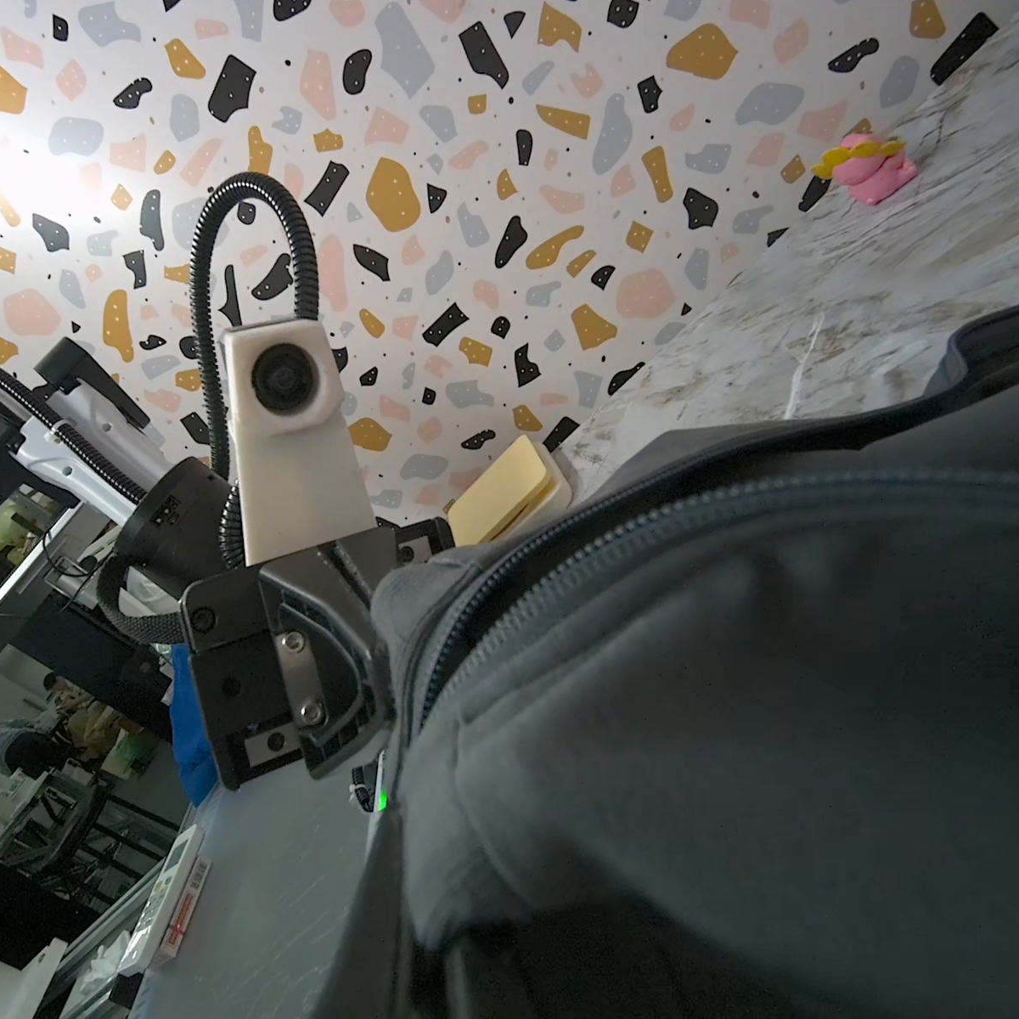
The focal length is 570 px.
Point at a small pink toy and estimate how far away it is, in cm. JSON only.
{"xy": [871, 164], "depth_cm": 43.6}
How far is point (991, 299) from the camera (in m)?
0.320
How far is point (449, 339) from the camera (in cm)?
66.9
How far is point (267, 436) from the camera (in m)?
0.192
